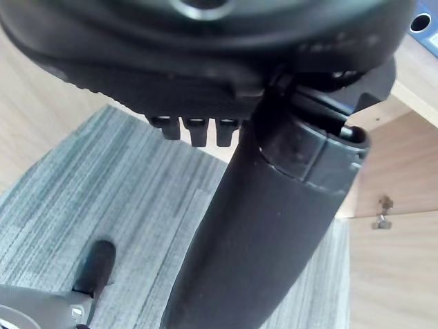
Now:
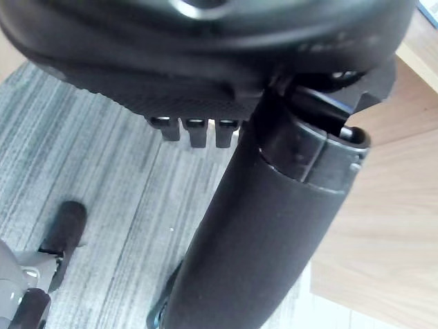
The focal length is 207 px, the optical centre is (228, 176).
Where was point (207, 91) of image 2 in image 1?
on the gripper
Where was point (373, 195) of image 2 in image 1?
[418, 268]
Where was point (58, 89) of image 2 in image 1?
[114, 139]
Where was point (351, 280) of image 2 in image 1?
out of view
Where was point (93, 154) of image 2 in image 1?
[134, 198]
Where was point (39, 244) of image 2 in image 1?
[73, 284]
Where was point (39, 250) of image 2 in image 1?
[73, 289]
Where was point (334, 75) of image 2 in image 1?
on the gripper
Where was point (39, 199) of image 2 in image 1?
[82, 239]
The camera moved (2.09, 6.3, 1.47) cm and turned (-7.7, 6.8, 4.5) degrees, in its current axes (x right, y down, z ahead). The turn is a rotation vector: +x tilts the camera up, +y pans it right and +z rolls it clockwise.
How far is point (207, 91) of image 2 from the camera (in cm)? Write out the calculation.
In image 1: it moves with the camera, so can't triangulate
Estimated depth ≈ 6.0 cm
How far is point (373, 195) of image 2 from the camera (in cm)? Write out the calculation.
In image 1: (418, 268)
Lens distortion: small
Without the rotation = (418, 268) rotated by (7.7, -6.8, -4.5) degrees = (375, 218)
Parallax in y = 218 − 195 = 23 px
Pixels from centre = 218 − 176 = 42 px
Depth = (focal length × move down − pixels from centre × move ahead) ÷ parallax = (207 × 6.3 − 42 × 1.47) ÷ 23 = (1304.1 − 61.74) ÷ 23 = 1242.36 ÷ 23 = 54.0 cm
